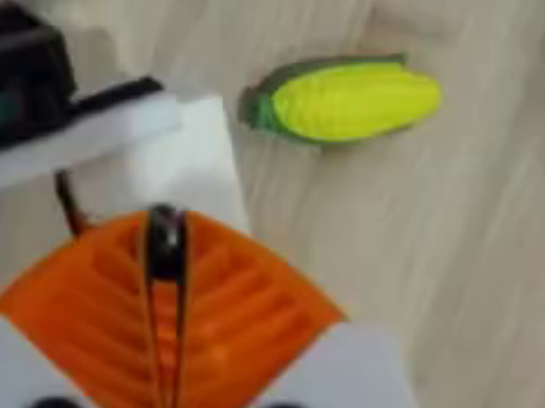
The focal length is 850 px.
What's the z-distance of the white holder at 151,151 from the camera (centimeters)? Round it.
20
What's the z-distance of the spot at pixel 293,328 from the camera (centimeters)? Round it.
18
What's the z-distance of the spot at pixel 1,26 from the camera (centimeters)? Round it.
18
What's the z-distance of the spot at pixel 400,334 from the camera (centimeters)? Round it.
46
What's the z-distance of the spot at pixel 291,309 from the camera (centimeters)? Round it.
19
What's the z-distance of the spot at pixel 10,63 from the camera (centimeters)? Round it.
16
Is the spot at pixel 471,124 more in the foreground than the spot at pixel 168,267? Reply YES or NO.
NO.
